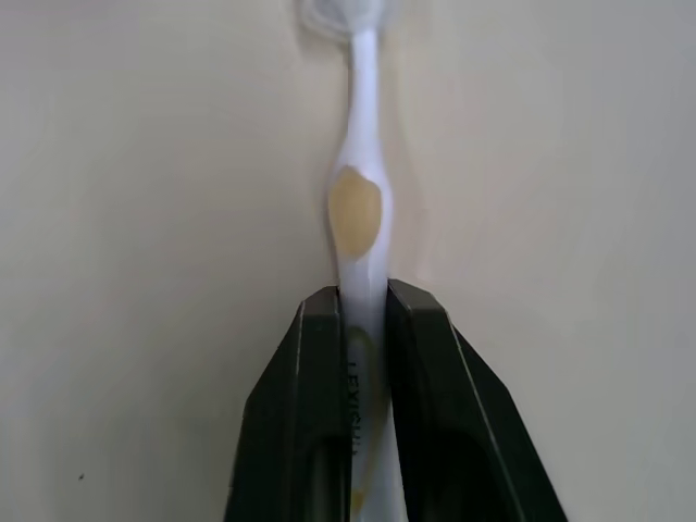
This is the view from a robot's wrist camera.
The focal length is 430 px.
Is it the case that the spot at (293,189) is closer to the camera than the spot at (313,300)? Nope.
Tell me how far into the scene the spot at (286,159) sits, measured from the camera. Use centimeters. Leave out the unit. 10.6
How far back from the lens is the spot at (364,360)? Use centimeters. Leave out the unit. 8.6
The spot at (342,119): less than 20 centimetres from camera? Yep.
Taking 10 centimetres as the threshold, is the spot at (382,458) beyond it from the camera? Nope.
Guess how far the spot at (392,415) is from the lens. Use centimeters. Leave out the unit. 8.7
